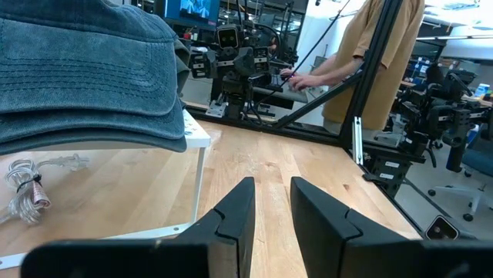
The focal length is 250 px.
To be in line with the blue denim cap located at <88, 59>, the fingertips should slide 125 mm left.
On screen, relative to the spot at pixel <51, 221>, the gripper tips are higher.
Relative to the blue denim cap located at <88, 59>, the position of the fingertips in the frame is lower.
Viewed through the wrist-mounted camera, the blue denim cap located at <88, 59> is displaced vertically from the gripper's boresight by 50 mm up.
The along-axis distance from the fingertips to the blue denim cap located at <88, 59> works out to 89 mm.
